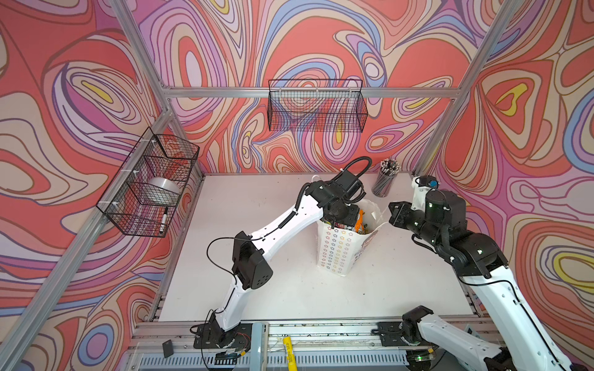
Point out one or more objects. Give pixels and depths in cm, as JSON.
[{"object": "cup of striped straws", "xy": [390, 168], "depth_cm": 101.6}, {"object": "aluminium frame rail", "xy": [272, 92], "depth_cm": 90.1}, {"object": "yellow handled tool", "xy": [287, 340], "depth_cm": 71.9}]
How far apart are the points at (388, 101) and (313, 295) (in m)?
0.867
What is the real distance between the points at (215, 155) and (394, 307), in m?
1.051
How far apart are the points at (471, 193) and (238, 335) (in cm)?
99.8
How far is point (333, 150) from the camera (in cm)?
118.2
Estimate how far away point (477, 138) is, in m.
0.856
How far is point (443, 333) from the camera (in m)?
0.573
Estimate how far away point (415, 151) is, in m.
1.191
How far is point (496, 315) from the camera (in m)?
0.411
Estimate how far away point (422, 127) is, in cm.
108.0
